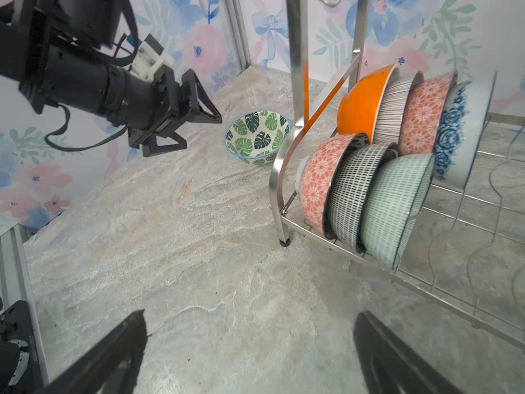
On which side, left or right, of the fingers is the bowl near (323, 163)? right
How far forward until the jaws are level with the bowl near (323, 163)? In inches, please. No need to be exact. 6 inches
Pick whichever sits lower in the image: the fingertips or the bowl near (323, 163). the fingertips
